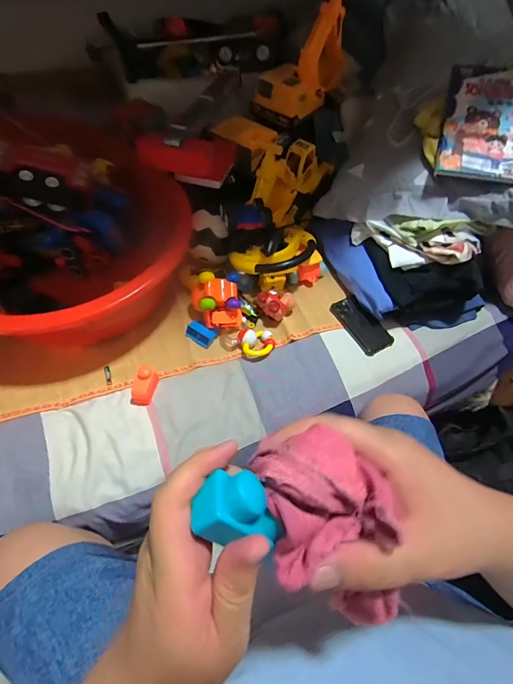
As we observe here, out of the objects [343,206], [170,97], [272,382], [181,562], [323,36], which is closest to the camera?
[181,562]

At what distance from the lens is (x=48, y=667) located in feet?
1.311

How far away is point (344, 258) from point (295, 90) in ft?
1.843

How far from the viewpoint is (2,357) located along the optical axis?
2.354 ft

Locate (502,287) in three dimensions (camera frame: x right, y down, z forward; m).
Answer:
(0.546, -0.122, 0.759)

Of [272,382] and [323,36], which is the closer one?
[272,382]

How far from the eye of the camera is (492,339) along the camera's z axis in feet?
2.473

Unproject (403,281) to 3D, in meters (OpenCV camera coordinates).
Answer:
(0.304, -0.126, 0.707)

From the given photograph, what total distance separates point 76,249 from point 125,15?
1.228m

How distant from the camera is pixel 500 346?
0.755 metres

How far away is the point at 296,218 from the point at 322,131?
0.323m

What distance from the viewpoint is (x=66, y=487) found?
1.889 ft

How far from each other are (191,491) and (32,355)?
2.341 ft

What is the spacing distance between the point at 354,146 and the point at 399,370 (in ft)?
1.840

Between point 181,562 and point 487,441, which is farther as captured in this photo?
point 487,441

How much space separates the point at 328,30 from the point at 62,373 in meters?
1.166

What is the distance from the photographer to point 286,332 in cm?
75.3

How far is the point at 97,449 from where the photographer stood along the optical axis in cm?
60.8

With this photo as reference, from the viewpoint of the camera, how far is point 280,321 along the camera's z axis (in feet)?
2.481

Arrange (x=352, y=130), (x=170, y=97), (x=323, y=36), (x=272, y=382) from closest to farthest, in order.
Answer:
(x=272, y=382), (x=352, y=130), (x=323, y=36), (x=170, y=97)

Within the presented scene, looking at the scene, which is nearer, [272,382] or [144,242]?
[272,382]

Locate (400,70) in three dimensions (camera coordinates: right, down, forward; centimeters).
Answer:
(47.7, -89.9, 113.2)

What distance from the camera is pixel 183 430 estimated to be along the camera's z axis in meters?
0.639
